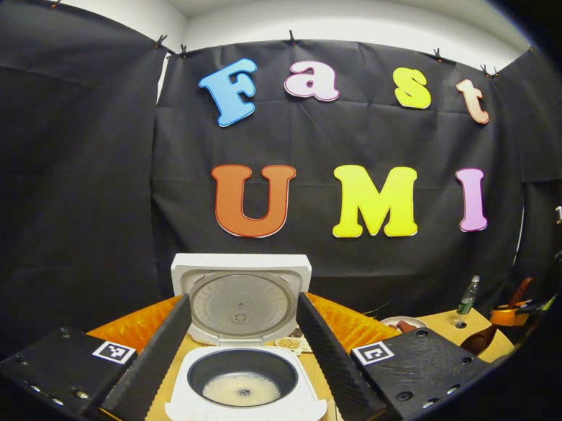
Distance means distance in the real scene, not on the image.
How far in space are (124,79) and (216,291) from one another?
919mm

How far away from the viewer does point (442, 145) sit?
73.1cm

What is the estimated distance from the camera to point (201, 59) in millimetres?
807

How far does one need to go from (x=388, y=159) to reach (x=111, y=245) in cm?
106.3

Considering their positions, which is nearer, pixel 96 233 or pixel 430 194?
pixel 96 233

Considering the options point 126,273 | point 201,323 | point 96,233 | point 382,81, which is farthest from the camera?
point 382,81

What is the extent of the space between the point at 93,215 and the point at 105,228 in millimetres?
69

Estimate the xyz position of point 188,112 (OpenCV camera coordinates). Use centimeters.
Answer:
(-38.0, -47.0, 82.9)

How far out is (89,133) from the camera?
522mm

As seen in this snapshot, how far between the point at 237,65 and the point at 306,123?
0.443 metres

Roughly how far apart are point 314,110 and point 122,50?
85.9cm

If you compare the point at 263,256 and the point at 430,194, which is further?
the point at 430,194

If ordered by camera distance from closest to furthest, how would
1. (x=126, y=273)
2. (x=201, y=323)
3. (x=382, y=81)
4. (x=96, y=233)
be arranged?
(x=201, y=323) < (x=96, y=233) < (x=126, y=273) < (x=382, y=81)

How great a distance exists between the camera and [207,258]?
1.103 ft

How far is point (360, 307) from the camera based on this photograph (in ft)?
2.564

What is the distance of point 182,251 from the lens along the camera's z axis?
84.0 cm

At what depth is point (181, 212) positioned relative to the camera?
32.37 inches

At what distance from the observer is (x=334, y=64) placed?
775 mm

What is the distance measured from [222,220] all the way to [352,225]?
1.569 ft

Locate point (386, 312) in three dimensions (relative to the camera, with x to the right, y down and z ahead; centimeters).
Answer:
(43.3, 46.8, 77.1)

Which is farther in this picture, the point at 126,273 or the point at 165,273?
the point at 165,273

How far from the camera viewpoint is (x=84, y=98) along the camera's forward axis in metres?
0.464

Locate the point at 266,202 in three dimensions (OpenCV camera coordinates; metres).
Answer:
(-0.052, -0.031, 0.830)
